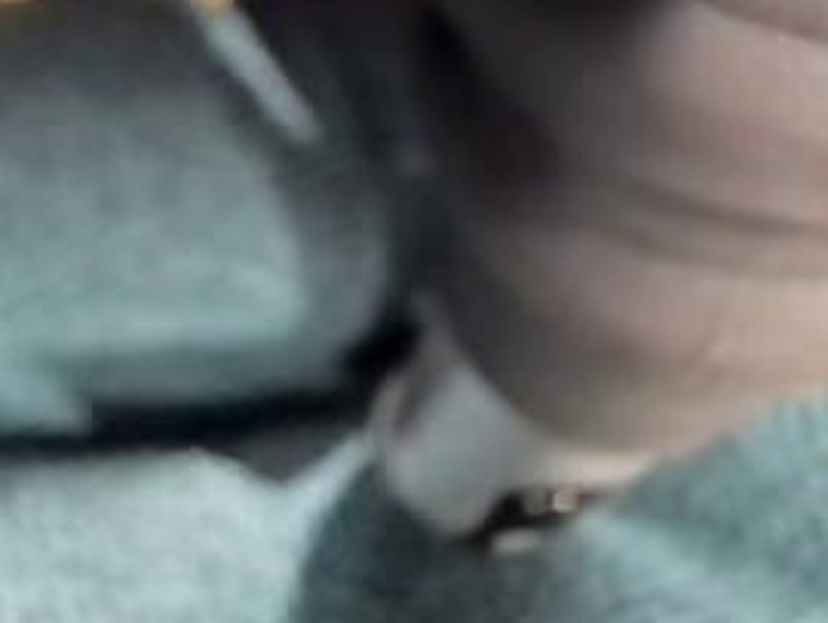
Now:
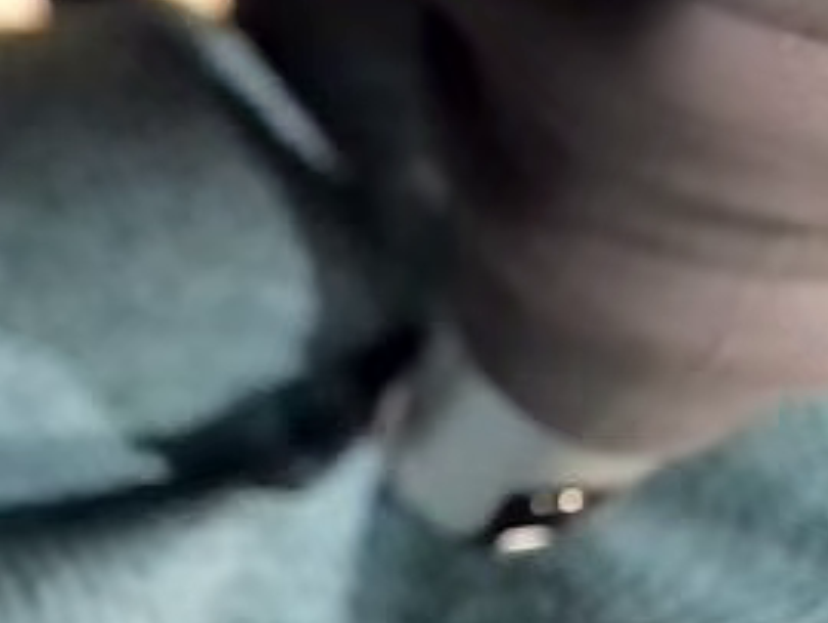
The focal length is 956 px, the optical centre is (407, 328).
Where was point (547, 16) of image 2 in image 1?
on the gripper
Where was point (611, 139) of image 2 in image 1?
on the gripper
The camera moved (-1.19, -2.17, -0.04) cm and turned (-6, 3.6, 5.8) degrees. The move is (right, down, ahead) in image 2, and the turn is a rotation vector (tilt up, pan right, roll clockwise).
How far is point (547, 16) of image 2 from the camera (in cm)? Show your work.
In image 1: it moves with the camera, so can't triangulate
Depth by eye ~ 6.7 cm
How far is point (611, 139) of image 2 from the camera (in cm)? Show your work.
In image 1: it moves with the camera, so can't triangulate
Depth by eye ~ 6.7 cm
